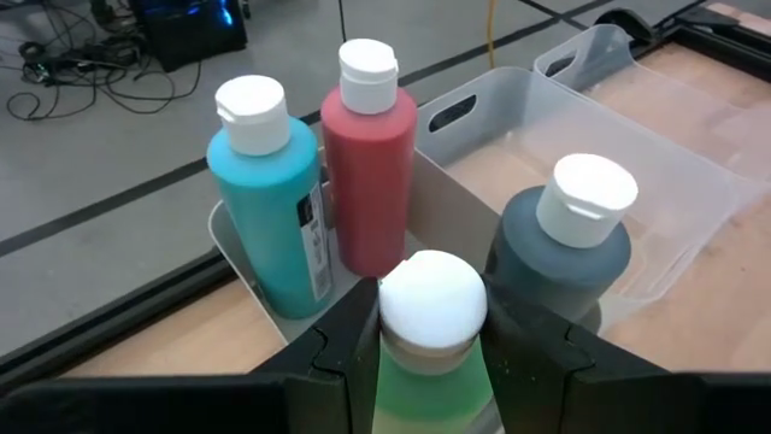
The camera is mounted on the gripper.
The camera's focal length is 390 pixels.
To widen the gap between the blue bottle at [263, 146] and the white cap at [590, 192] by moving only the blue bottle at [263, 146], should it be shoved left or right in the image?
left
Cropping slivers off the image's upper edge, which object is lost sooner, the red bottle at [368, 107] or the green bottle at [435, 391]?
the red bottle
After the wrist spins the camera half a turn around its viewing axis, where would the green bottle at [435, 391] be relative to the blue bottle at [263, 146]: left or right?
left
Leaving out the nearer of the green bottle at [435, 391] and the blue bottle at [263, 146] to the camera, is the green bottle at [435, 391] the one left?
no
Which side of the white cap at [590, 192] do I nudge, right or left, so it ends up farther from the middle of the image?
left
